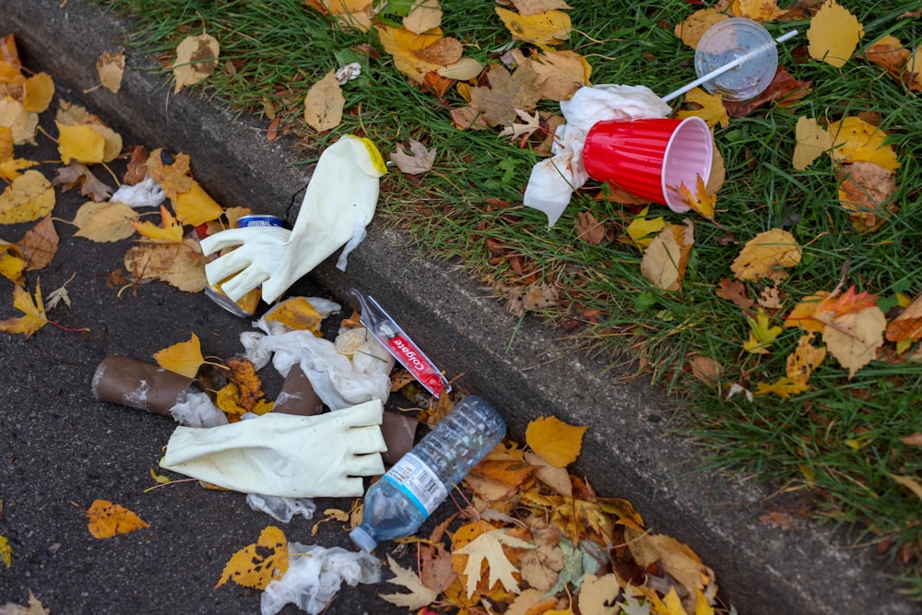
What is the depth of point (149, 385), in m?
2.21
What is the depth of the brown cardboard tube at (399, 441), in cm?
215.4
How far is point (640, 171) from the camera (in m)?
2.02
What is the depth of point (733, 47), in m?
2.15
